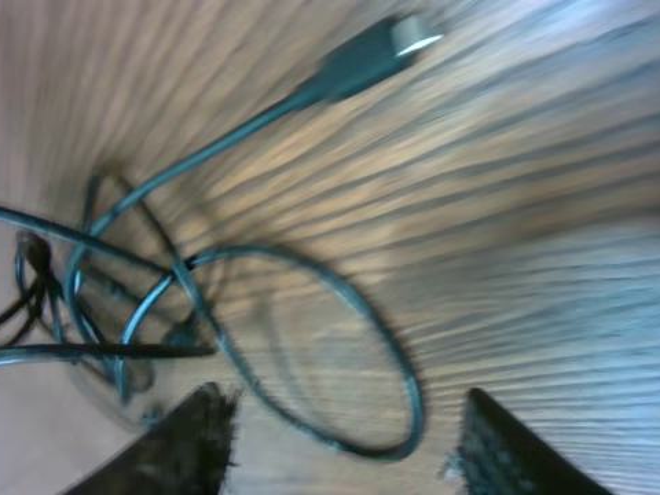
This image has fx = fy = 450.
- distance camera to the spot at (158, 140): 18.6 cm
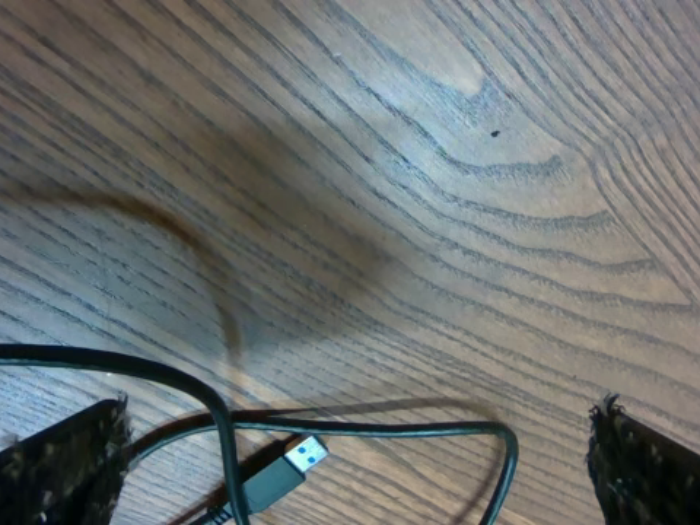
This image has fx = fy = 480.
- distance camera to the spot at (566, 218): 16.2 cm
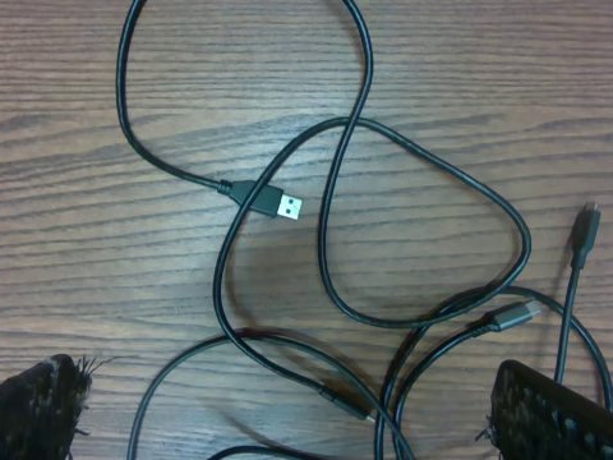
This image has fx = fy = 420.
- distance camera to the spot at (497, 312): 24.7 cm
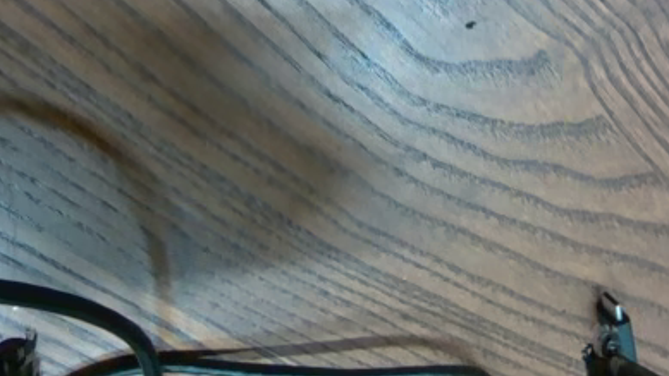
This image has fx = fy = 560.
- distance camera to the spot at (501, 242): 17.8 cm
